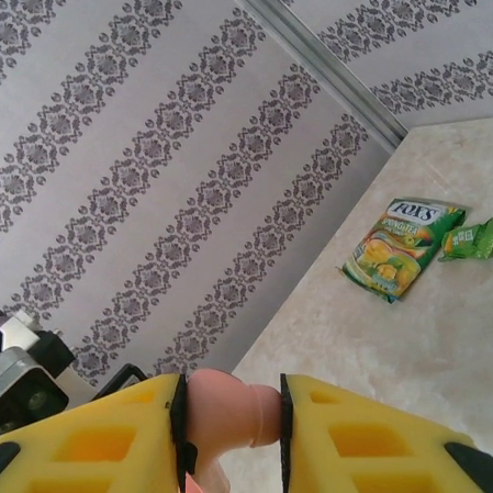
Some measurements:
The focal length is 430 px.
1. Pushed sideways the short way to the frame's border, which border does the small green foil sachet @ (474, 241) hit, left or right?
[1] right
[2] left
1
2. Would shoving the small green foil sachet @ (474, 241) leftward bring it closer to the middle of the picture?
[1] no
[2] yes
2
